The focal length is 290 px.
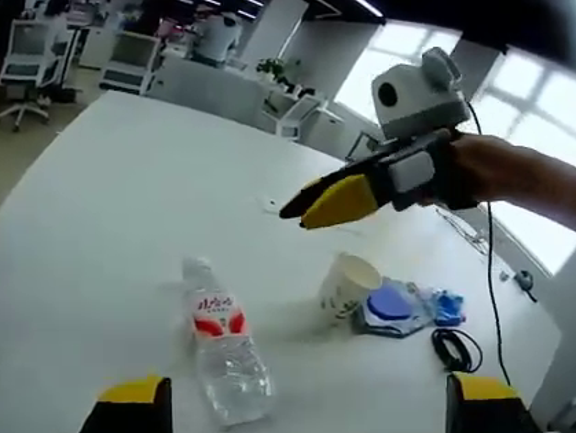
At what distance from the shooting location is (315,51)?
17.643 ft

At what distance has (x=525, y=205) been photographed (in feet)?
0.717

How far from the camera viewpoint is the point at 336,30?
4923 mm

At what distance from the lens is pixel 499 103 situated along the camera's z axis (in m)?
2.234

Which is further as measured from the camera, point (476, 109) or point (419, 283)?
point (476, 109)

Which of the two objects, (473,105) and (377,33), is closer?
(473,105)

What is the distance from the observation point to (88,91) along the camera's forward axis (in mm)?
2956

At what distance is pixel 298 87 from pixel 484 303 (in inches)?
127.58

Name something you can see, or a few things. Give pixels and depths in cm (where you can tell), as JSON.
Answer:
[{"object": "white table", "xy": [68, 242], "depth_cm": 27.3}, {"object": "black cable", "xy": [455, 345]}, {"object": "paper cup", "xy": [348, 287], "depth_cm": 33.7}, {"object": "clear water bottle", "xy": [222, 345]}]

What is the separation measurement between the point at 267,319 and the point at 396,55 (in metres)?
4.441

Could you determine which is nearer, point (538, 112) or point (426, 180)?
point (426, 180)

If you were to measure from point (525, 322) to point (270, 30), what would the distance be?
19.965ft

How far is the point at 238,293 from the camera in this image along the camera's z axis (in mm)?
346

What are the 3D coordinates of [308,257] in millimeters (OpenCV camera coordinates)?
(35, 69, 485)

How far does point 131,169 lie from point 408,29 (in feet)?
14.967

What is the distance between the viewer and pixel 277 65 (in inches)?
132.57

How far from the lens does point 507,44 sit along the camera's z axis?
2.078 meters

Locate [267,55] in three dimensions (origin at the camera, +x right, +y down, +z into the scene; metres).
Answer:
(-0.473, -3.349, 5.346)
